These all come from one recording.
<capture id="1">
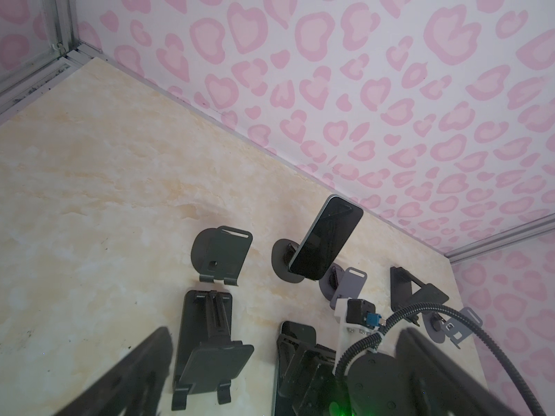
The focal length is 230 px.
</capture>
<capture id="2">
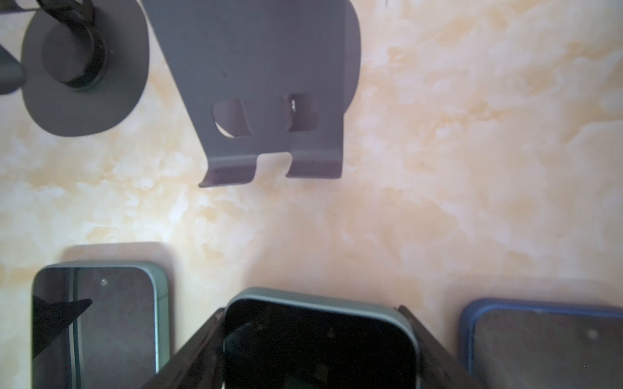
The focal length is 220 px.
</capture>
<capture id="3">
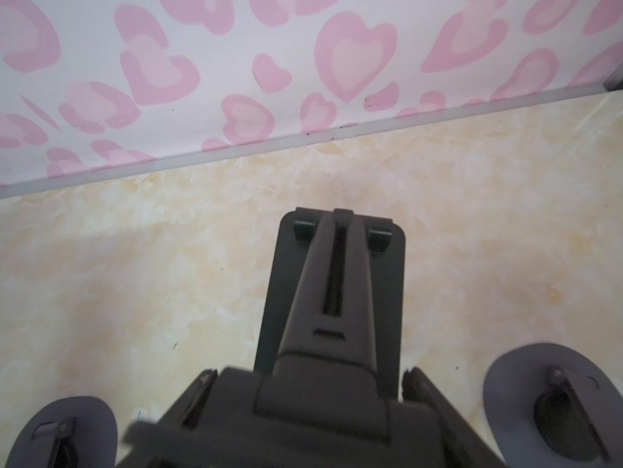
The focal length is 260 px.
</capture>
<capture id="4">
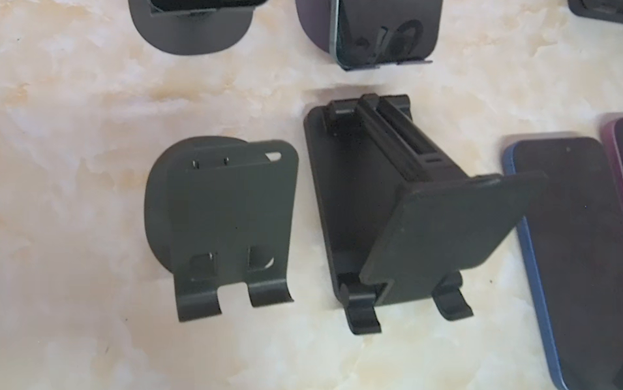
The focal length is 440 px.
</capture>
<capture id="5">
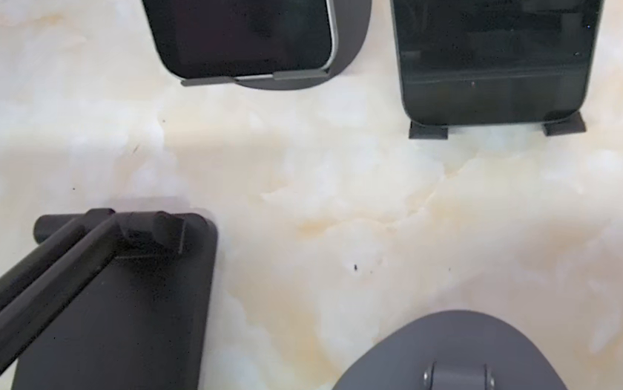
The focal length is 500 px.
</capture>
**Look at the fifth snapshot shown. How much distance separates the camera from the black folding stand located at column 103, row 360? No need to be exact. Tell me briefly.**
About 22 centimeters from the camera.

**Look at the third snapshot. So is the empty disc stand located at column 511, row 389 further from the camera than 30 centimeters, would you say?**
no

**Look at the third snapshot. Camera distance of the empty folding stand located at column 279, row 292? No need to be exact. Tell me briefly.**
Estimated at 14 centimeters.

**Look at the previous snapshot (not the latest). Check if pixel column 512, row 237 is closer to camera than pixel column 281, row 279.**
no

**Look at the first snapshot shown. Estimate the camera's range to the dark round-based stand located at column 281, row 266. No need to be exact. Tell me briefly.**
It's roughly 45 centimeters from the lens.

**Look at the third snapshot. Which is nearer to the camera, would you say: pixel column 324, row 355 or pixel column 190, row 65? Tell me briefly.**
Pixel column 324, row 355, I think.

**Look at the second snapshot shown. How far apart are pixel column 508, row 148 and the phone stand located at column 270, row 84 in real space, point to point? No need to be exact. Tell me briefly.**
It comes to 11 centimeters.

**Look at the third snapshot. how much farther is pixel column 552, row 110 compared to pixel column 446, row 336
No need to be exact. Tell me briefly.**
Around 7 centimeters deeper.

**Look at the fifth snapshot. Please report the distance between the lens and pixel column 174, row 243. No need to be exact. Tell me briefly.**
Pixel column 174, row 243 sits about 22 centimeters away.

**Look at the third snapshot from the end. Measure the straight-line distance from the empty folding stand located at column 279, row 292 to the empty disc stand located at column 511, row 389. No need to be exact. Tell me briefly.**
Straight line: 17 centimeters.

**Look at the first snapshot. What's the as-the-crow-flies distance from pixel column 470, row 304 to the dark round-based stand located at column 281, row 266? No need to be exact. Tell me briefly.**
About 72 centimeters, straight-line.

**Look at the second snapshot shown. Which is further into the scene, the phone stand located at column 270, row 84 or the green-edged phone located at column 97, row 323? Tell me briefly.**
The farther one is the green-edged phone.

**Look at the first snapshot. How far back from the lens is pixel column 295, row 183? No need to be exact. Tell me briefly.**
The camera is 58 centimeters from pixel column 295, row 183.

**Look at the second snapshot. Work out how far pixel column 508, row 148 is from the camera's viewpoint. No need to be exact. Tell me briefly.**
Somewhere near 10 centimeters.

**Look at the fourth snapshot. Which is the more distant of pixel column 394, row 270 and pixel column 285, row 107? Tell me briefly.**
Pixel column 285, row 107, by depth.

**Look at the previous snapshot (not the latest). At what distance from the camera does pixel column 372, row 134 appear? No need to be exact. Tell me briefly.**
Around 25 centimeters.

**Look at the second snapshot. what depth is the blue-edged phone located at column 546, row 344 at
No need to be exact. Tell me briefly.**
Approximately 8 centimeters.

